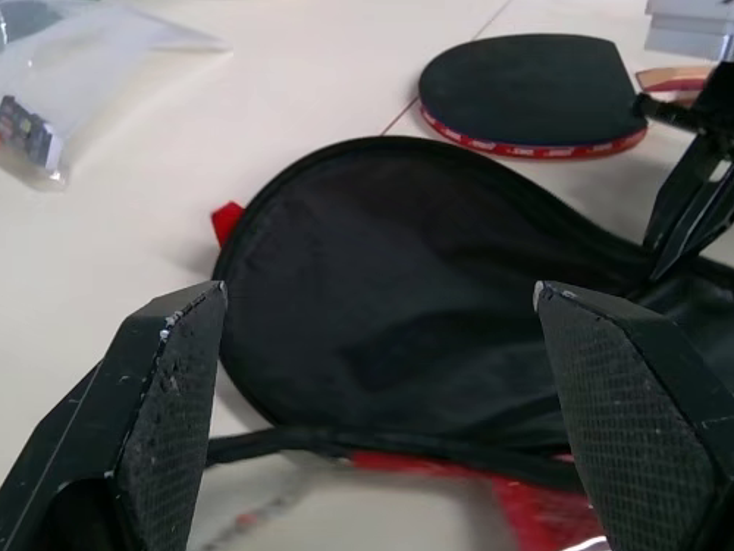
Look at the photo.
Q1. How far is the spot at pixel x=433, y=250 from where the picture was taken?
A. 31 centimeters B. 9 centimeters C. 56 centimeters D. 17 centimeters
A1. A

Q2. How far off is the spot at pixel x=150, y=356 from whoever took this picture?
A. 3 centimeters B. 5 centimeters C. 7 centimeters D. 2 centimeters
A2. C

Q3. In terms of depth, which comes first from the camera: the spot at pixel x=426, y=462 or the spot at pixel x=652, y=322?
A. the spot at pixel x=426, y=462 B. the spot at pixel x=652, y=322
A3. B

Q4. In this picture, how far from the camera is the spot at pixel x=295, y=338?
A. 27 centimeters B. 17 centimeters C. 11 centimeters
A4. A

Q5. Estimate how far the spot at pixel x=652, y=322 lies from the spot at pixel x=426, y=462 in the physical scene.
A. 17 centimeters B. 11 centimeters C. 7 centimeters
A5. A

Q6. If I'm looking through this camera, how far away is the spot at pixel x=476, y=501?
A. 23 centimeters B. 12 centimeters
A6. A

